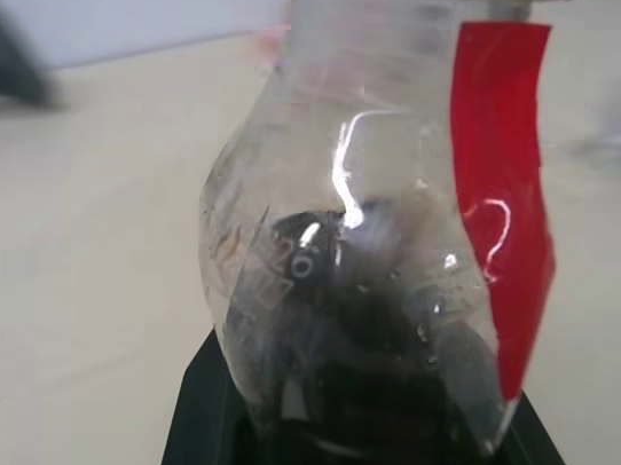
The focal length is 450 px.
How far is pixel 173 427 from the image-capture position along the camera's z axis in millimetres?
62

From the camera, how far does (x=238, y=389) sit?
6.1 centimetres

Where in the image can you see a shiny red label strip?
[497,186]

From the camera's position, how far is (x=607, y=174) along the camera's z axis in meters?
0.27

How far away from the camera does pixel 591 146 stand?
28.4 cm

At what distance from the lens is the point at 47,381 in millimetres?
167

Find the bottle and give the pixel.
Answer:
(372, 244)
